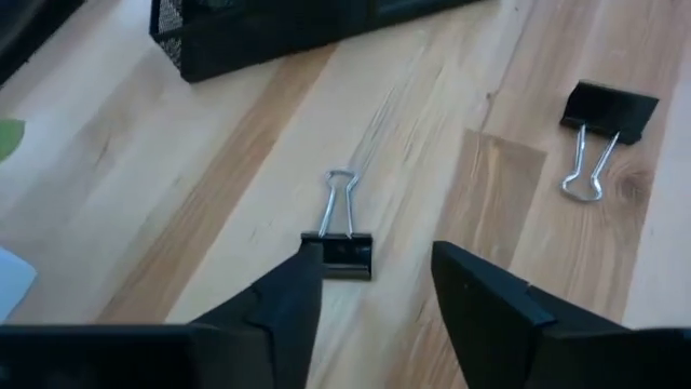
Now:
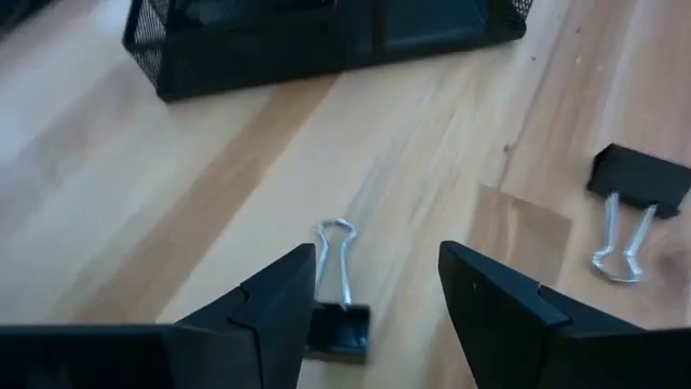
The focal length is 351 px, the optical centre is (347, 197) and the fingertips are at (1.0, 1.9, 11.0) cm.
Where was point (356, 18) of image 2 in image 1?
out of view
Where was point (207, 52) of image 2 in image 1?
[220, 34]
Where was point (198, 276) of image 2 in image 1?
[231, 223]
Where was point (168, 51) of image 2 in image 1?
[186, 37]
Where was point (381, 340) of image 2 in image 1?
[383, 260]
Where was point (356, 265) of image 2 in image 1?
[359, 201]
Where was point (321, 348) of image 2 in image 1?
[332, 266]
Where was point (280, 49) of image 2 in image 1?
[283, 25]
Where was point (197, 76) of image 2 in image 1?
[214, 57]
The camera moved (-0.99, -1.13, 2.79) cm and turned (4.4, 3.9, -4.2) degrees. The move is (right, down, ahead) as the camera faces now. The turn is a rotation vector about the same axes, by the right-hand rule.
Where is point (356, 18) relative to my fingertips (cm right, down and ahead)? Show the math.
Same point in image 1: out of view, so can't triangulate
Depth by eye ≈ 19.3 cm
Right of the camera = (x − centre x) × depth ÷ focal length = (356 − 347) × 19.3 ÷ 351 = 0.5 cm
Down from the camera = (y − centre y) × depth ÷ focal length = (18 − 197) × 19.3 ÷ 351 = -9.8 cm
From the fingertips = (right, down, depth) − fingertips = (0.5, -9.8, 19.3) − (1.0, 1.9, 11.0) = (-0.5, -11.7, 8.3) cm
Would closing now pinch that exact spot? no
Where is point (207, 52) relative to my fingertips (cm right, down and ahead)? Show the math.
Same point in image 1: (220, 34)
Lens distortion: small
With the camera's turn undone = (220, 34) rotated by (-4.4, -3.9, 4.2) degrees = (208, 52)
Parallax in x = 208 − 207 = 1 px, too small to triangulate
Depth by eye ≈ 19.0 cm
Right of the camera ≈ -7.7 cm
Down from the camera ≈ -8.0 cm
From the fingertips = (right, down, depth) − fingertips = (-7.7, -8.0, 19.0) − (1.0, 1.9, 11.0) = (-8.7, -9.9, 8.0) cm
Would closing now pinch that exact spot? no
